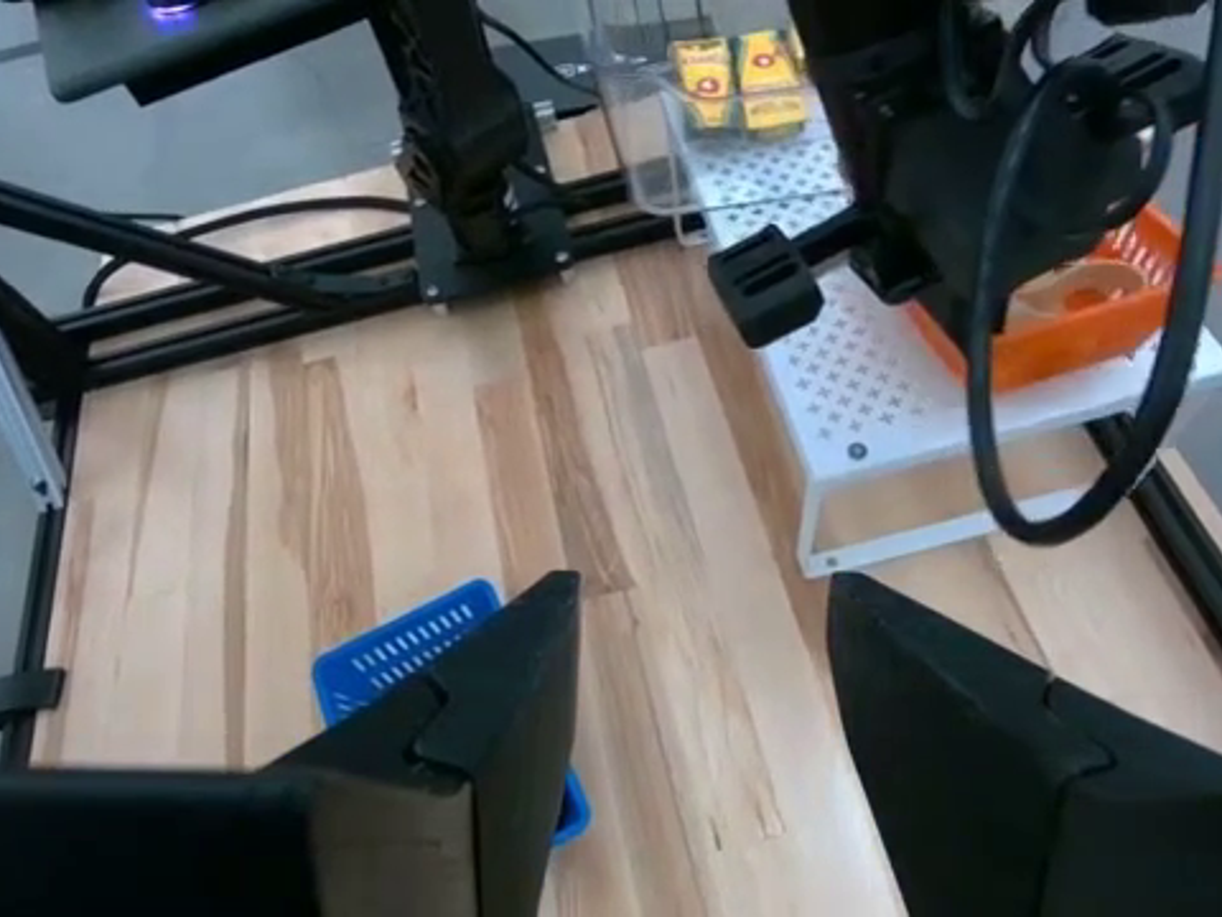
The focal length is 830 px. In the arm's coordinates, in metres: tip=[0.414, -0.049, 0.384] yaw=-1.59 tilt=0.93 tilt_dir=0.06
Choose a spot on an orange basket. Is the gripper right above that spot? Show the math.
Orange basket: pixel (1098, 329)
Going straight down, the gripper lands at: (737, 896)
Error right in the picture ≈ 0.184 m
Error up in the picture ≈ 0.216 m
Picture right, in the arm's axes = (cos(yaw), sin(yaw)) = (cos(-1.59), sin(-1.59)) = (-0.019, -1.000)
Picture up, in the arm's axes = (-sin(yaw), cos(yaw)) = (1.000, -0.019)
Move = error right × picture right + error up × picture up = 0.184 × (-0.019, -1.000) + 0.216 × (1.000, -0.019) = (0.213, -0.188) m
Goal = tip + move = (0.414, -0.049) + (0.213, -0.188) = (0.627, -0.237) m
Distance to move = √(0.213² + (-0.188)²) = 0.284 m
Lined up (within 0.02 m)? 0.284 ≥ 0.02, so no
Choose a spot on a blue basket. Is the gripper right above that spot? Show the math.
Blue basket: pixel (357, 671)
Going straight down, the gripper lands at: (737, 896)
Error right in the picture ≈ -0.215 m
Error up in the picture ≈ 0.118 m
Picture right, in the arm's axes = (cos(yaw), sin(yaw)) = (cos(-1.59), sin(-1.59)) = (-0.019, -1.000)
Picture up, in the arm's axes = (-sin(yaw), cos(yaw)) = (1.000, -0.019)
Move = error right × picture right + error up × picture up = -0.215 × (-0.019, -1.000) + 0.118 × (1.000, -0.019) = (0.122, 0.213) m
Goal = tip + move = (0.414, -0.049) + (0.122, 0.213) = (0.536, 0.164) m
Distance to move = √(0.122² + 0.213²) = 0.245 m
Lined up (within 0.02 m)? 0.245 ≥ 0.02, so no
